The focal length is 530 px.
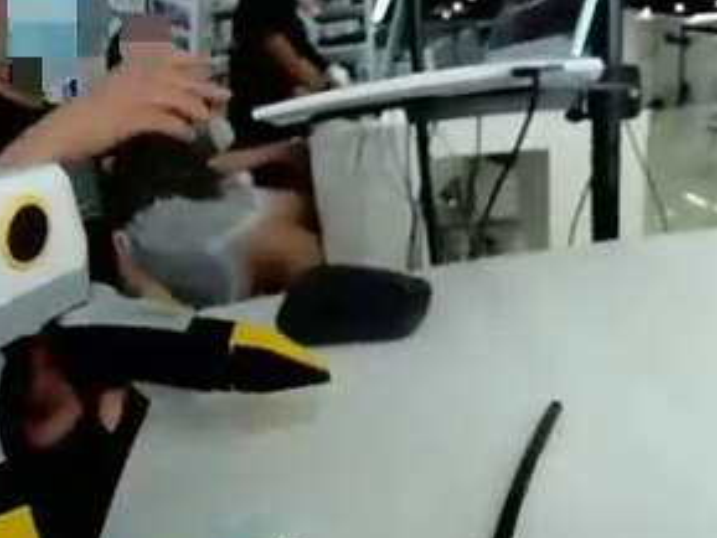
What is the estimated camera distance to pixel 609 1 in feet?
1.522

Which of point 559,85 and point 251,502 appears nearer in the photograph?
point 251,502

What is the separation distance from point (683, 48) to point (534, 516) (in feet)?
18.815

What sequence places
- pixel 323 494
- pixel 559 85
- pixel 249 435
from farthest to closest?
pixel 559 85 > pixel 249 435 > pixel 323 494

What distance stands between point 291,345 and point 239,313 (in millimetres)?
168

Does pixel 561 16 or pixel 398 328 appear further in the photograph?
pixel 561 16

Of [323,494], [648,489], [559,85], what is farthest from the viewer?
[559,85]

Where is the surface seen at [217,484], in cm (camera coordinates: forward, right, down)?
(21.2, -6.8, 8.9)

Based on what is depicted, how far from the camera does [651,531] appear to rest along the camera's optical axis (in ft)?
0.456

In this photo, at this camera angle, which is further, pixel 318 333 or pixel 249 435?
pixel 318 333

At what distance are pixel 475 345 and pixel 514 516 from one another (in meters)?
0.128

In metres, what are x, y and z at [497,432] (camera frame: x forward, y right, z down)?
(0.209, 0.057, 0.070)

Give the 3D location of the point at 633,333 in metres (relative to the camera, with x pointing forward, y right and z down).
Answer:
(0.262, 0.152, 0.036)

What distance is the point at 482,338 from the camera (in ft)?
0.948

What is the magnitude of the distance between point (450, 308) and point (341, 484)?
160 millimetres

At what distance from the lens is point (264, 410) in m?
0.261

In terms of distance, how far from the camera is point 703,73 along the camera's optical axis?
4.241 meters

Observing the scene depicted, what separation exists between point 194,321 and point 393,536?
12.5 centimetres

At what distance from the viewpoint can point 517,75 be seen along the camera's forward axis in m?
0.353

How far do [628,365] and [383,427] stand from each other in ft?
0.414

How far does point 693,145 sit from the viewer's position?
3952 millimetres

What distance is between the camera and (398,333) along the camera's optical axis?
11.91 inches

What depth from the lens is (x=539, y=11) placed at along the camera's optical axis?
457 mm
